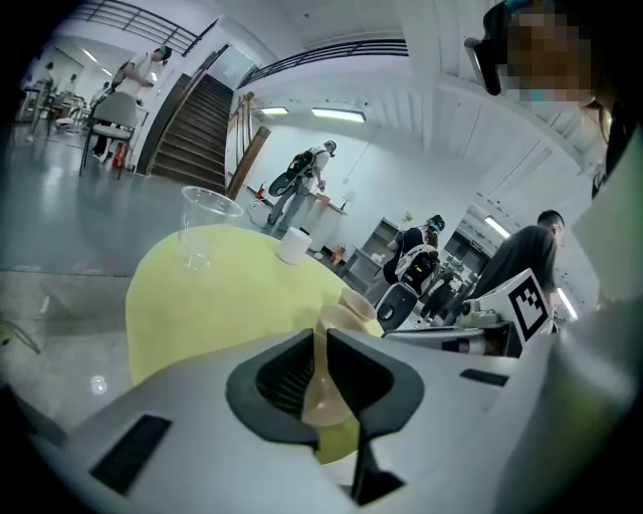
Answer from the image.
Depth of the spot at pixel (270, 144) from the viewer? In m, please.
About 3.56 m

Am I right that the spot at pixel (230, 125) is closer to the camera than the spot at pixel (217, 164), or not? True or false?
False

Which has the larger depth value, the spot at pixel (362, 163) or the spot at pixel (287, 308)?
The spot at pixel (362, 163)

